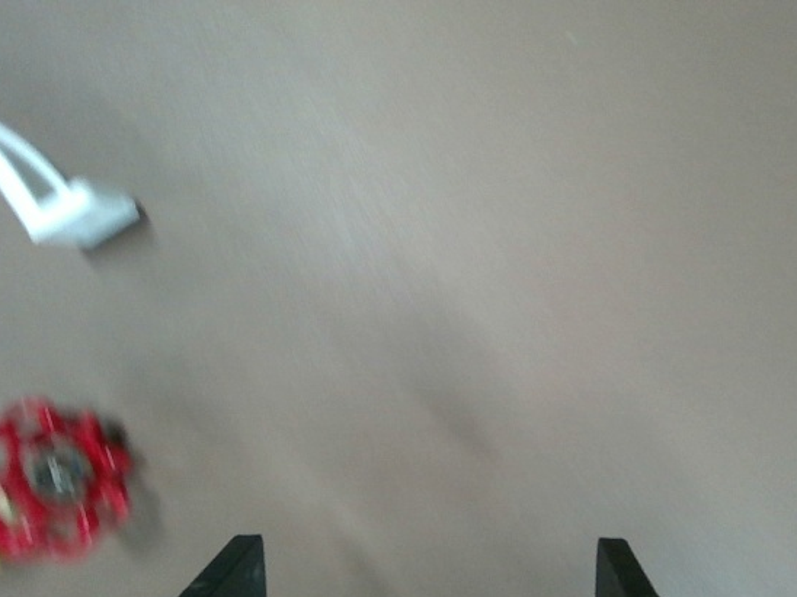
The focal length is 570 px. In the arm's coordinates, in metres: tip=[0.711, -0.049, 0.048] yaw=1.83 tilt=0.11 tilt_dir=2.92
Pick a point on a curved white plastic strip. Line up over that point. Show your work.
Curved white plastic strip: pixel (77, 214)
Spot straight below the gripper: (432, 519)
Offset right in the image ≈ -0.119 m
Offset up in the image ≈ 0.113 m
Image right, in the arm's axes = (cos(yaw), sin(yaw)) = (cos(1.83), sin(1.83)) = (-0.256, 0.967)
Image up, in the arm's axes = (-sin(yaw), cos(yaw)) = (-0.967, -0.256)
Move = offset right × image right + offset up × image up = -0.119 × (-0.256, 0.967) + 0.113 × (-0.967, -0.256) = (-0.079, -0.144) m
New position = tip + move = (0.711, -0.049) + (-0.079, -0.144) = (0.632, -0.193) m
Distance to move = √((-0.079)² + (-0.144)²) = 0.164 m
Already lined up (within 0.02 m)? 0.164 ≥ 0.02, so no
